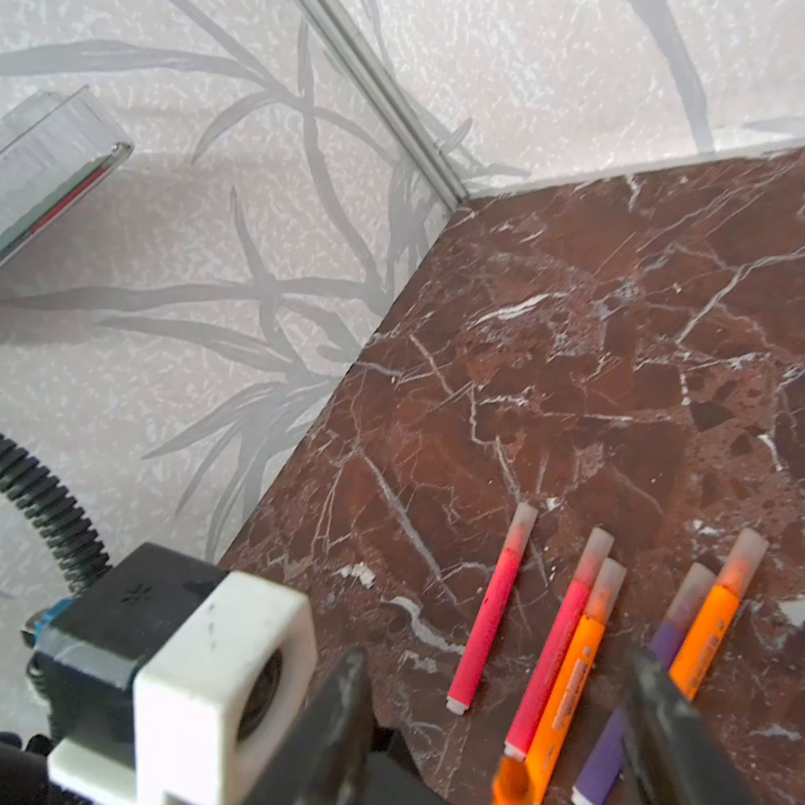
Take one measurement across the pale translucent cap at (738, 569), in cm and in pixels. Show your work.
Actual span ≈ 3.4 cm
Opposite edges: (729, 590), (756, 533)
Apparent span = sqrt((756 - 729)^2 + (590 - 533)^2) = 63 px
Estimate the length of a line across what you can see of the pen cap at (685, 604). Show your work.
Actual span ≈ 3.6 cm
Opposite edges: (673, 626), (706, 567)
Apparent span = sqrt((706 - 673)^2 + (626 - 567)^2) = 68 px
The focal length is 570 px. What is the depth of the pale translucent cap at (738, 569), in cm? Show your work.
Distance = focal length * actual span / apparent span = 570 * 3.4 / 63 = 30.8 cm
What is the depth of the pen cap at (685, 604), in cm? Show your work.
Distance = focal length * actual span / apparent span = 570 * 3.6 / 68 = 30.2 cm
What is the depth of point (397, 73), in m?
0.755
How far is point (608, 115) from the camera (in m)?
0.641
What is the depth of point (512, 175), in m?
0.786
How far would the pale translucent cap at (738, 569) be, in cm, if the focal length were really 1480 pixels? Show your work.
Distance = focal length * actual span / apparent span = 1480 * 3.4 / 63 = 79.9 cm
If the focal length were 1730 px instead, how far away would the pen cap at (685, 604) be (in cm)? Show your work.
Distance = focal length * actual span / apparent span = 1730 * 3.6 / 68 = 91.6 cm
